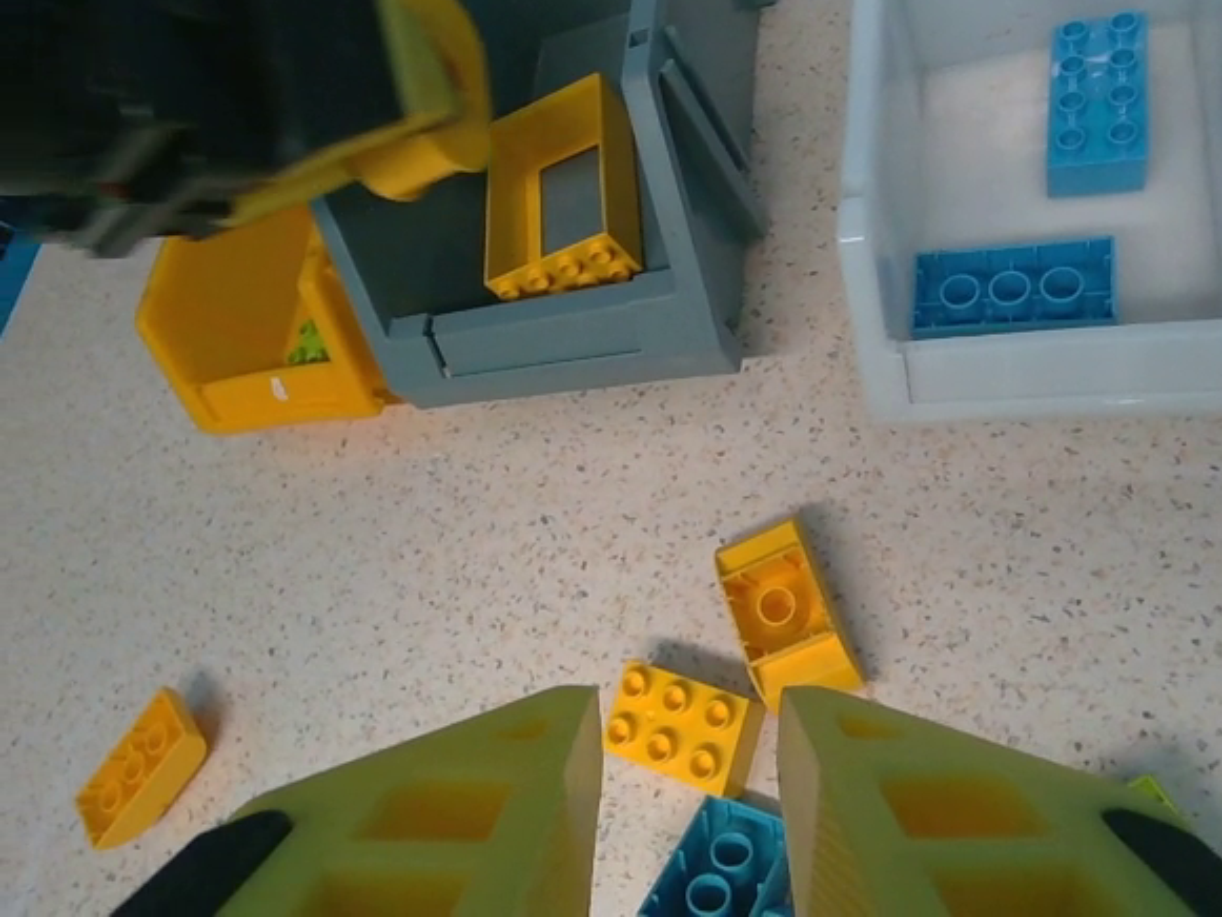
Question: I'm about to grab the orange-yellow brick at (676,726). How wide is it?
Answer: 1.2 in

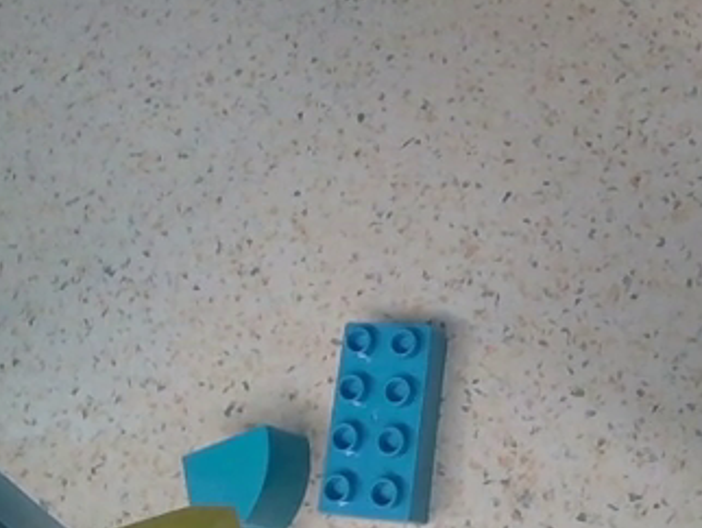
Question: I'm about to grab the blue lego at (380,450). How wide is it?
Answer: 1.4 in

